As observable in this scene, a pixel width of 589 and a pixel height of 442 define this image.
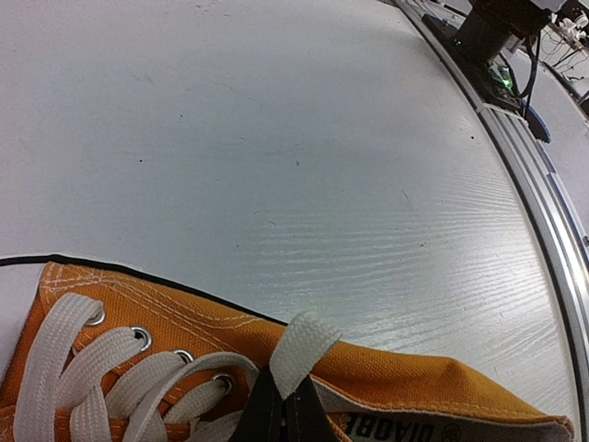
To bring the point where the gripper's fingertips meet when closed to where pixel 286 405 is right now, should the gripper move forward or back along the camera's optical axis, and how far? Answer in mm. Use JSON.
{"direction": "back", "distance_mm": 24}

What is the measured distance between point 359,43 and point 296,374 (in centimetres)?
31.8

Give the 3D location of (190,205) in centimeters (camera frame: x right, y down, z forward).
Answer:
(-4.9, -0.5, 15.5)

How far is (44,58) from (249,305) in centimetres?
25.3

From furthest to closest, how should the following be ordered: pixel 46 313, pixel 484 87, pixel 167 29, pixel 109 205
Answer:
pixel 484 87
pixel 167 29
pixel 109 205
pixel 46 313

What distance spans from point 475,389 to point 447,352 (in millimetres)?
59

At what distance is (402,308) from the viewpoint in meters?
0.155

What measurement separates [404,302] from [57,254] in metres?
0.180

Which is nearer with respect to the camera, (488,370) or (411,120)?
(488,370)

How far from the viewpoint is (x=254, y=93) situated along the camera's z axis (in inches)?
8.21

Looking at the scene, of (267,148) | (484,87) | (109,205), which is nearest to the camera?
(109,205)

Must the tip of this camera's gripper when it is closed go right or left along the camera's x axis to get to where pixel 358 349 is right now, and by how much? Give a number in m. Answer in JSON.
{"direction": "right", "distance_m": 0.025}

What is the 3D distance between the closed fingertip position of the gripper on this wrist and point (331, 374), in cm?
1.5

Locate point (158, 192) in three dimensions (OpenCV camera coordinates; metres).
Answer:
(-0.066, -0.012, 0.153)

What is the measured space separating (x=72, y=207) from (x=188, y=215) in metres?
0.063

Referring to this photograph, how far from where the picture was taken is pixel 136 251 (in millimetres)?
135

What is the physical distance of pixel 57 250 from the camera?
12.4cm

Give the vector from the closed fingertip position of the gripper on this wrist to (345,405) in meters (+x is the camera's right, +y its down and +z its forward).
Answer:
(0.020, 0.015, 0.001)

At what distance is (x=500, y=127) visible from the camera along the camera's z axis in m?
0.273

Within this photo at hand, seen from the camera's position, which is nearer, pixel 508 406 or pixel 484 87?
pixel 508 406

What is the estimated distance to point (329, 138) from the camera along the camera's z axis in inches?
8.01

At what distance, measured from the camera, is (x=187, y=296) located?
101mm

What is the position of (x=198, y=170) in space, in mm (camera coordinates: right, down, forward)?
(-48, -24, 166)

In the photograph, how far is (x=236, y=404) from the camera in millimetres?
90

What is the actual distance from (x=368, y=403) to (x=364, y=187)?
0.424ft

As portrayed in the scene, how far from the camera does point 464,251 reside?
18.7cm

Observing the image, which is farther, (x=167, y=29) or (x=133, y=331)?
(x=167, y=29)
